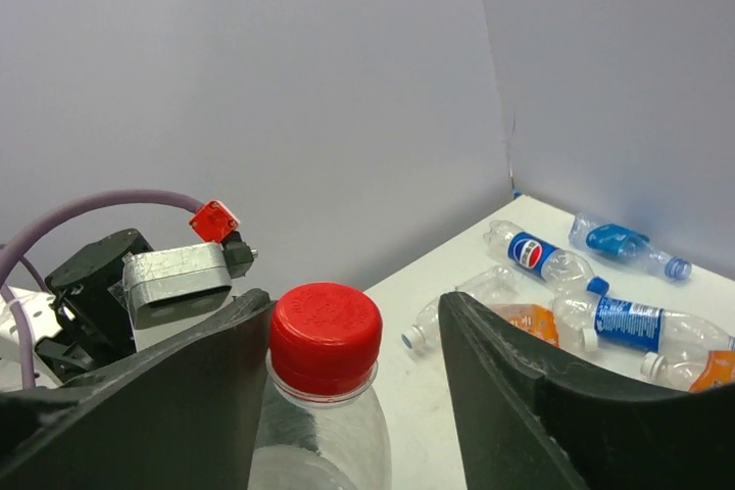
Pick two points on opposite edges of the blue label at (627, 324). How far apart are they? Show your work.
Actual size ≈ 5.3 cm
Edges: (624, 343), (632, 304)
Size in pixels = sqrt((632 - 624)^2 + (343 - 304)^2) = 40 px
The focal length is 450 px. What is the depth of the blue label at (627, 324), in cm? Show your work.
Depth = focal length * actual size / size in pixels = 450 * 5.3 / 40 = 59.6 cm
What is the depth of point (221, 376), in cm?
9.7
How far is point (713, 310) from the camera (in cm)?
60.5
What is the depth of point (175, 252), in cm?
19.6
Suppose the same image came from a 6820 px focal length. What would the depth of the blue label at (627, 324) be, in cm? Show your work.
Depth = focal length * actual size / size in pixels = 6820 * 5.3 / 40 = 903.6 cm
